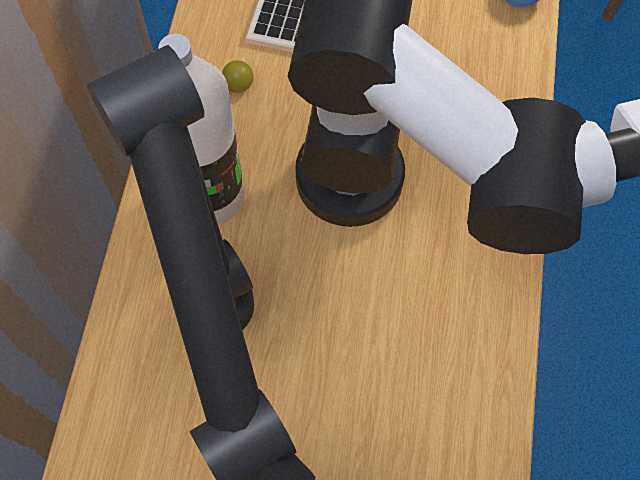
line length point x=575, y=23 to the ball seen at x=238, y=76:
139 cm
point x=335, y=196 depth:
105 cm
sensor-to-point x=216, y=343 distance:
69 cm
measured depth of the ball seen at x=238, y=76:
112 cm
farthest of point x=136, y=271 and point x=23, y=207:
Point x=23, y=207
depth order point x=419, y=296 vs point x=575, y=23 - farther:
Point x=575, y=23
point x=581, y=95 observed depth:
214 cm
